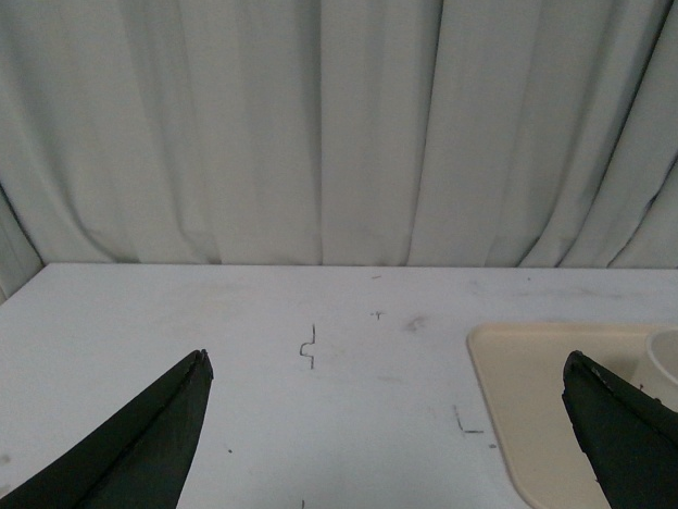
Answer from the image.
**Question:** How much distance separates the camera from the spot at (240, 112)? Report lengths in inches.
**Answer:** Around 18.7 in.

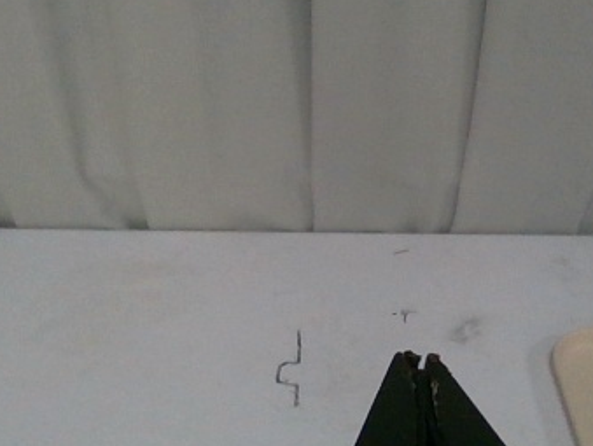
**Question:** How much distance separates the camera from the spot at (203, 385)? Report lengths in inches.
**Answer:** Around 18.1 in.

